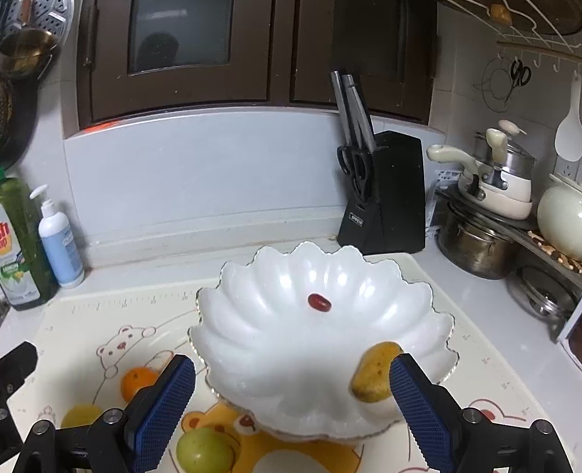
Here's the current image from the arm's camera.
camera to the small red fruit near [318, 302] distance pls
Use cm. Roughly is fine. The camera is 36 cm from the small red fruit near [318, 302].
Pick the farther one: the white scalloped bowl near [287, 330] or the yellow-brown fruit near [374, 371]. Probably the white scalloped bowl.
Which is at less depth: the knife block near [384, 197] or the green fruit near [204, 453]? The green fruit is closest.
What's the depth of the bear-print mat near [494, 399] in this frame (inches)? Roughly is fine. Looks like 9 in.
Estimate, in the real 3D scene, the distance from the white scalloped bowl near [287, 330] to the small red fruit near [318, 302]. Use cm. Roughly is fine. Just about 6 cm.
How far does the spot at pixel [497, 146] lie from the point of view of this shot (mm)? Somewhere near 316 mm.
